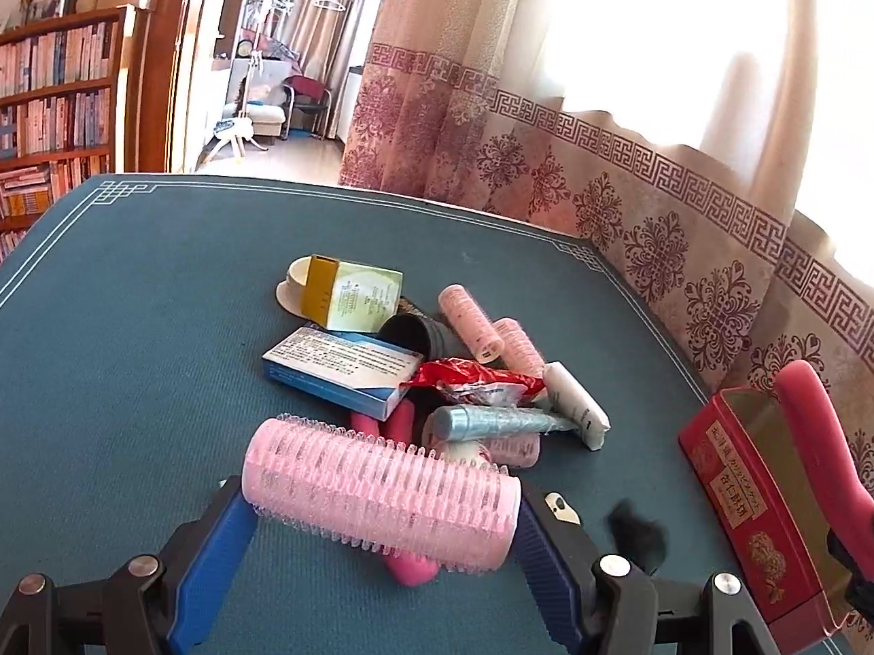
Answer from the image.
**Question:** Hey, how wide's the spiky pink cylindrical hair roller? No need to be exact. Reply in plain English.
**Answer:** Maybe 27mm.

